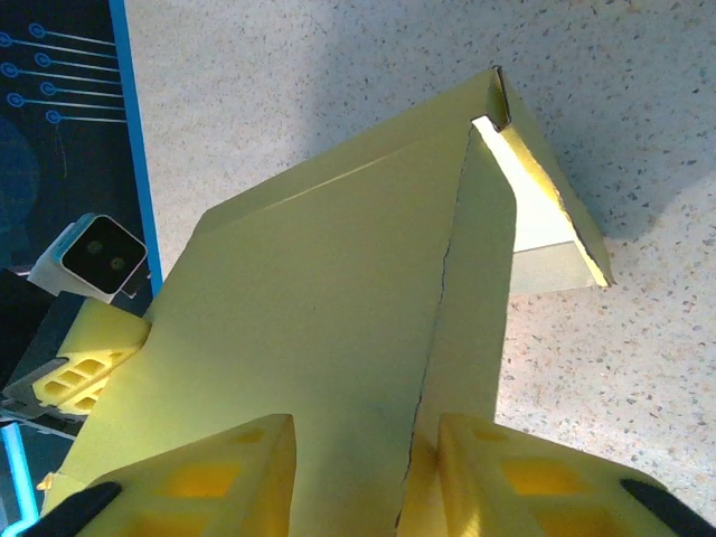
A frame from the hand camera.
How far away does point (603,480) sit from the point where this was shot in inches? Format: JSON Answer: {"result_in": 2.5}
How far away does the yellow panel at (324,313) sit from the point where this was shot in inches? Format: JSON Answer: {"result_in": 5.3}
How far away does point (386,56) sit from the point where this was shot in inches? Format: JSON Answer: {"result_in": 12.4}
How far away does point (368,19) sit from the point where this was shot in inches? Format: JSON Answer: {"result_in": 12.6}
